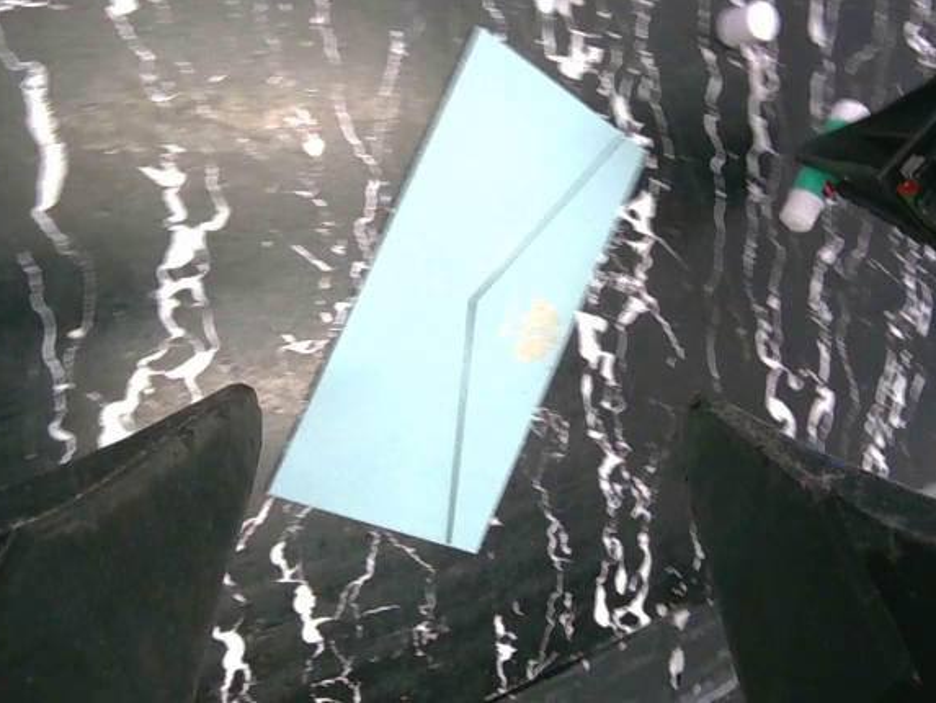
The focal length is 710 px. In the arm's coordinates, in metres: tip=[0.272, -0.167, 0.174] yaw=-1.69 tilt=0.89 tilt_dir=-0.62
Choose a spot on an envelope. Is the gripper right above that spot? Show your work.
Envelope: at (469, 295)
Going straight down, the gripper lands at: (273, 317)
Offset right in the image ≈ 0.090 m
Offset up in the image ≈ 0.006 m
Image right, in the arm's axes = (cos(yaw), sin(yaw)) = (cos(-1.69), sin(-1.69)) = (-0.119, -0.993)
Image up, in the arm's axes = (-sin(yaw), cos(yaw)) = (0.993, -0.119)
Move = offset right * image right + offset up * image up = 0.090 * (-0.119, -0.993) + 0.006 * (0.993, -0.119) = (-0.005, -0.090) m
Target = tip + move = (0.272, -0.167) + (-0.005, -0.090) = (0.267, -0.257) m
Length of the move = sqrt((-0.005)^2 + (-0.090)^2) = 0.090 m
Lined up (within 0.02 m)? 0.090 >= 0.02, so no
